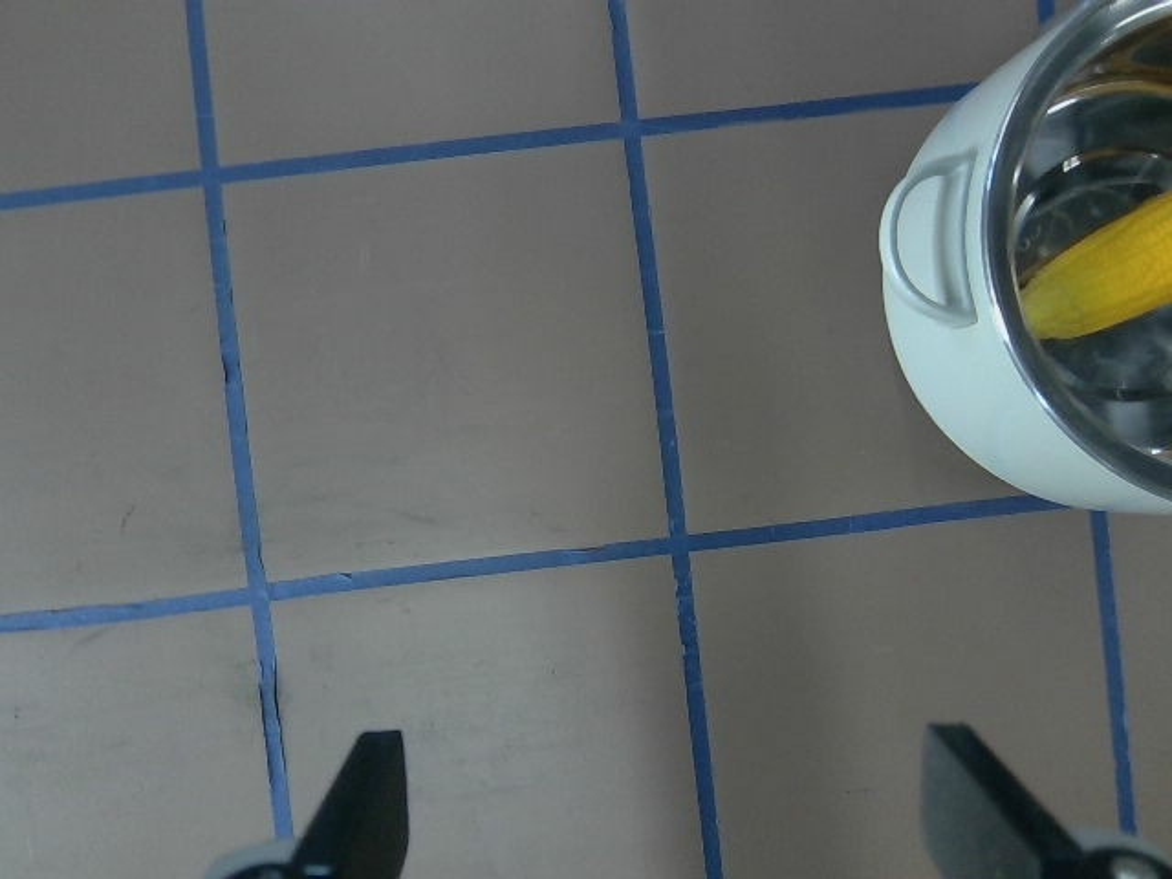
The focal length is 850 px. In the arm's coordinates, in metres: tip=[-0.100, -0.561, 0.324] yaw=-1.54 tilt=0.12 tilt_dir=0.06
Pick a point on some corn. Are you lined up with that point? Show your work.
Corn: at (1105, 282)
Going straight down, the gripper lands at: (616, 551)
Gap right in the image ≈ 0.226 m
Gap up in the image ≈ 0.133 m
Image right, in the arm's axes = (cos(yaw), sin(yaw)) = (cos(-1.54), sin(-1.54)) = (0.031, -1.000)
Image up, in the arm's axes = (-sin(yaw), cos(yaw)) = (1.000, 0.031)
Move = gap right × image right + gap up × image up = 0.226 × (0.031, -1.000) + 0.133 × (1.000, 0.031) = (0.140, -0.222) m
Target = tip + move = (-0.100, -0.561) + (0.140, -0.222) = (0.040, -0.783) m
Distance to move = √(0.140² + (-0.222)²) = 0.262 m
Lined up (within 0.02 m)? 0.262 ≥ 0.02, so no
